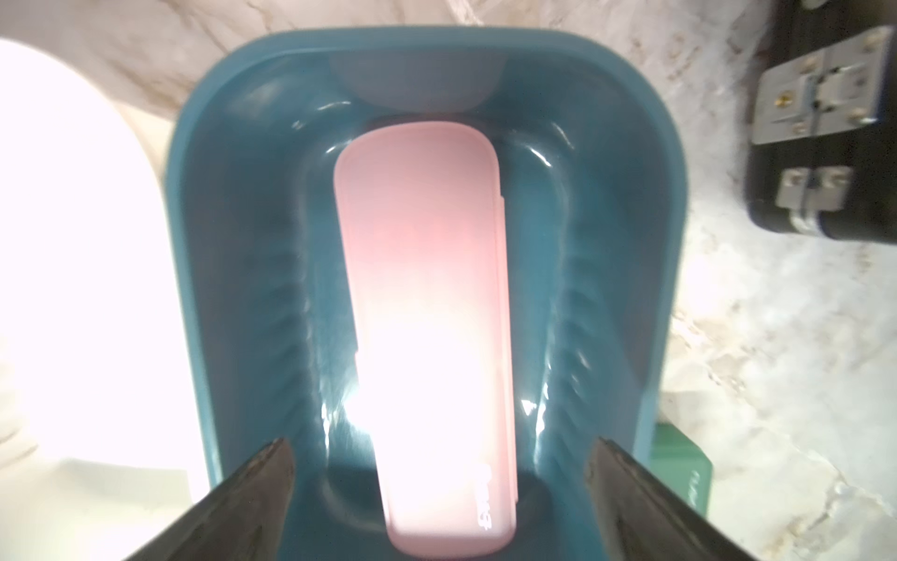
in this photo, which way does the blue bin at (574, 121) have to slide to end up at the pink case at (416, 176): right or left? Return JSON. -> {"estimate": "left"}
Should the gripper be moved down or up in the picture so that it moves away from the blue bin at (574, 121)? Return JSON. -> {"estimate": "down"}
